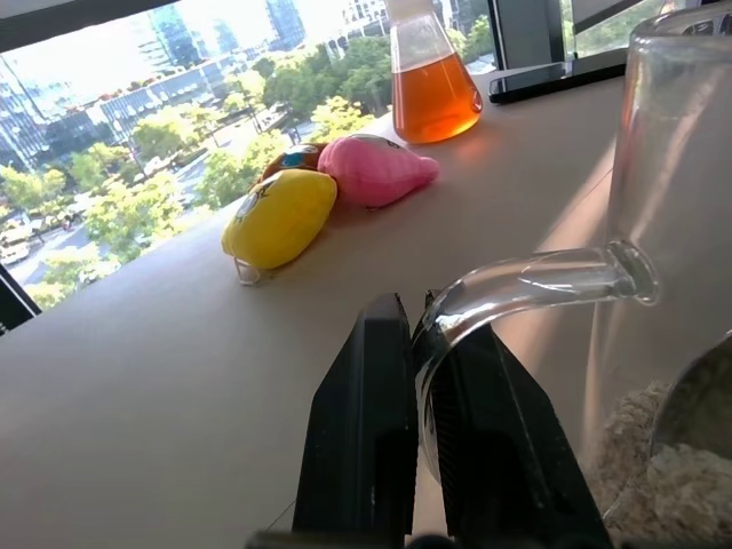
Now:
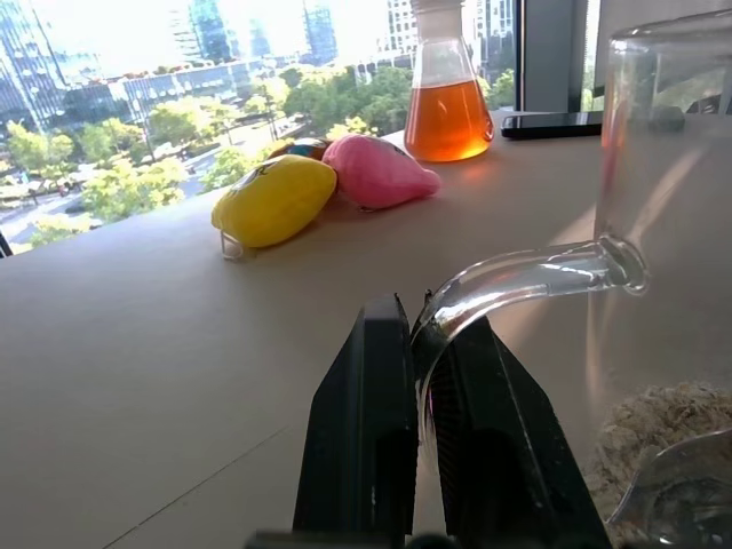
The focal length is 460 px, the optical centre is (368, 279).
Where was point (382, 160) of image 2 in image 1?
[378, 159]
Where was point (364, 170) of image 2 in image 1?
[362, 173]
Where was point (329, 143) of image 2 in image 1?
[322, 147]
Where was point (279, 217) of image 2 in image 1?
[288, 236]
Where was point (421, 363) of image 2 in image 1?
on the gripper
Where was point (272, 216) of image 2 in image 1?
[281, 236]
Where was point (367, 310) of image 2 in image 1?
on the gripper
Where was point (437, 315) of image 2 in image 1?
on the gripper
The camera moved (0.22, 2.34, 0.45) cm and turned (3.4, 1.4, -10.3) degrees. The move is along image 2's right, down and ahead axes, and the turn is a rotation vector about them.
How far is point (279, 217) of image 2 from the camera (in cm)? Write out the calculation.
In image 1: (288, 236)
Lens distortion: small
Corrected for the turn = (288, 236) rotated by (-3.4, -1.4, 10.3) degrees = (283, 249)
Shift in y = 249 - 217 = 32 px
Pixels from centre = 249 - 279 = -30 px
Depth = (focal length · move down - pixels from centre · move ahead) / shift = (460 · 2.34 - (-30) · 0.45) / 32 = (1076.4 - (-13.5)) / 32 = 1089.9 / 32 = 34.1 cm
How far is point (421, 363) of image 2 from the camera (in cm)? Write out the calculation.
In image 1: it moves with the camera, so can't triangulate
Depth by eye ≈ 7.8 cm
